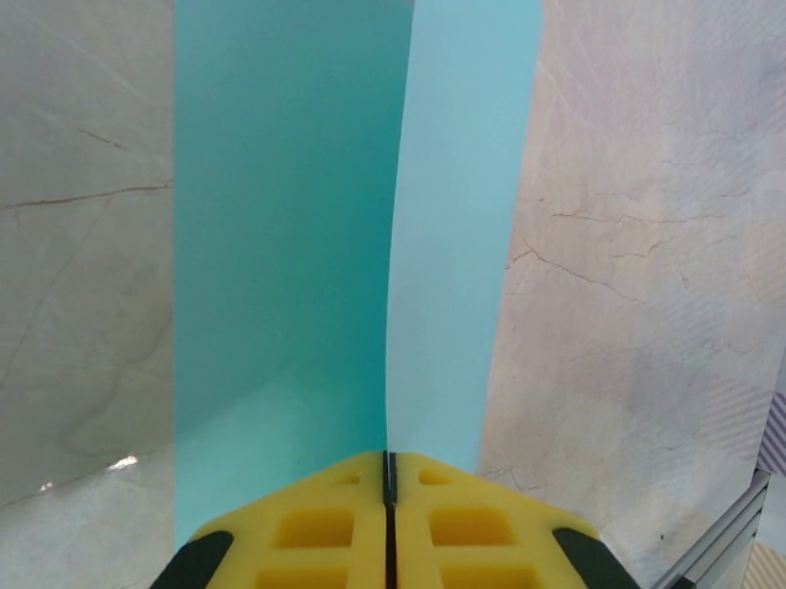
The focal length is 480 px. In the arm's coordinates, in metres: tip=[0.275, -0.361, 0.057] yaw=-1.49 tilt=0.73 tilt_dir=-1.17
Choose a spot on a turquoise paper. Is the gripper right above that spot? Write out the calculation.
Turquoise paper: pixel (290, 85)
Going straight down, the gripper lands at: (294, 411)
Gap right in the picture: about 0.002 m
Gap up in the picture: about 0.075 m
Picture right, in the arm's axes = (cos(yaw), sin(yaw)) = (cos(-1.49), sin(-1.49)) = (0.081, -0.997)
Picture up, in the arm's axes = (-sin(yaw), cos(yaw)) = (0.997, 0.081)
Move = gap right * picture right + gap up * picture up = 0.002 * (0.081, -0.997) + 0.075 * (0.997, 0.081) = (0.075, 0.004) m
New position = tip + move = (0.275, -0.361) + (0.075, 0.004) = (0.350, -0.357) m
Length of the move = sqrt(0.075^2 + 0.004^2) = 0.075 m
Lined up (within 0.02 m)? 0.075 >= 0.02, so no
